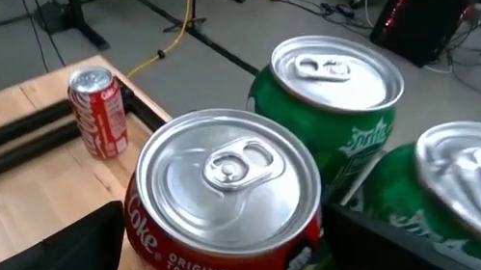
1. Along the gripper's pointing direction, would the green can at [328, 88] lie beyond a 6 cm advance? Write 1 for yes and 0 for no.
0
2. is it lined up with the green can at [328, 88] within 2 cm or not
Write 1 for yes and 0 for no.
0
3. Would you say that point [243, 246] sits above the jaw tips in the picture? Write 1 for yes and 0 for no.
0
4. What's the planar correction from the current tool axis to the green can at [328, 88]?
3.7 cm to the right, 4.0 cm up
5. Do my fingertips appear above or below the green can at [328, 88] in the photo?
below
